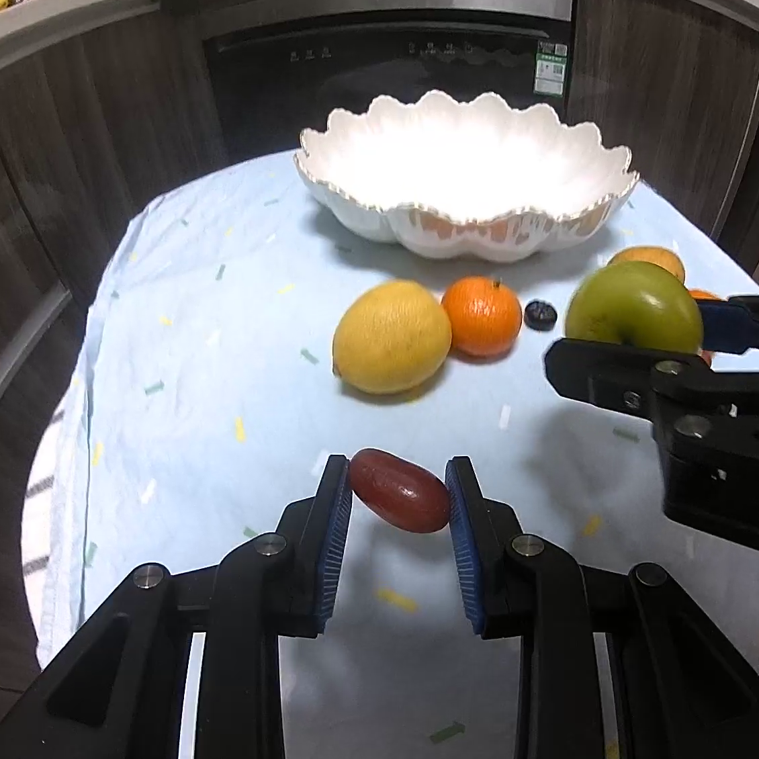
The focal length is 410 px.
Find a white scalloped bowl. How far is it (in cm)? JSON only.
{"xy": [445, 177], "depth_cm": 37.9}
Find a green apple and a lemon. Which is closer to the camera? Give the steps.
Green apple: at (629, 302), depth ≈ 10.8 cm
Lemon: at (393, 338), depth ≈ 19.2 cm
Comparison: 10.8 < 19.2
Closer: green apple
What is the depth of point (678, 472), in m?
0.059
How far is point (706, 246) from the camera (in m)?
0.300
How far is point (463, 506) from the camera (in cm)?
9.4
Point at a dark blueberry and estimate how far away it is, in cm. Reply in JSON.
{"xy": [539, 314], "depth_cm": 24.5}
